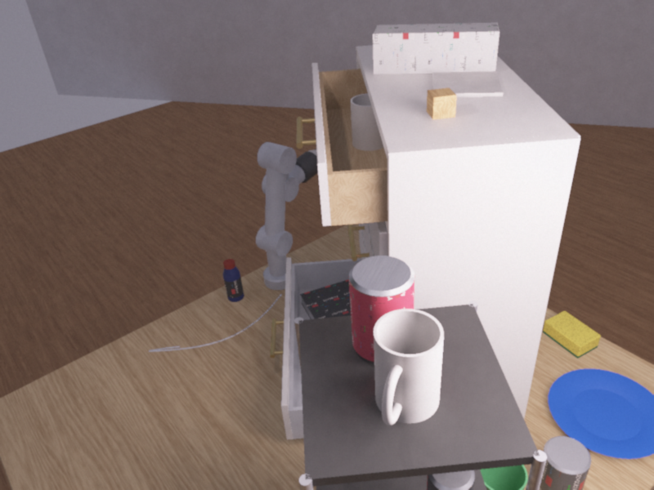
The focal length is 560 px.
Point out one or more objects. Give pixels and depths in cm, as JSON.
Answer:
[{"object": "tile", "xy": [469, 83], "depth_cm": 93.0}, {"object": "block", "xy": [441, 103], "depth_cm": 81.5}, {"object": "mug", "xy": [407, 368], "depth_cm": 54.8}, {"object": "plate", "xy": [604, 412], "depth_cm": 112.9}]

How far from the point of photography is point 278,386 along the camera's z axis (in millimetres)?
1248

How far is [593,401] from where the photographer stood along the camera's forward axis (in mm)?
1154

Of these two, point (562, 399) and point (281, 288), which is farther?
point (281, 288)

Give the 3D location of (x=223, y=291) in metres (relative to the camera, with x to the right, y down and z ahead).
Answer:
(-0.284, 0.127, 1.545)

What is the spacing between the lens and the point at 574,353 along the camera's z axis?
1259 mm

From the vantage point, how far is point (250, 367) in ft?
4.274

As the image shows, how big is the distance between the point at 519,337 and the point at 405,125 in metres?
0.409

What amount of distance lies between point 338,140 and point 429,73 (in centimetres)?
20.7

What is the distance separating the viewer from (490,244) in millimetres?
832

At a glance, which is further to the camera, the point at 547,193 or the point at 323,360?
the point at 547,193

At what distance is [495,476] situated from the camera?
0.992m

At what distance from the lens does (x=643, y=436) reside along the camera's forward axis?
3.521ft

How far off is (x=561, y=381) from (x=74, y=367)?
3.630ft

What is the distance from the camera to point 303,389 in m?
0.641

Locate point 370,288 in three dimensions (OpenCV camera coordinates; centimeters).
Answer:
(4.7, 4.7, 61.0)

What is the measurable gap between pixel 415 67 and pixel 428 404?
0.639 metres

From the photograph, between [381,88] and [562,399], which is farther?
[562,399]
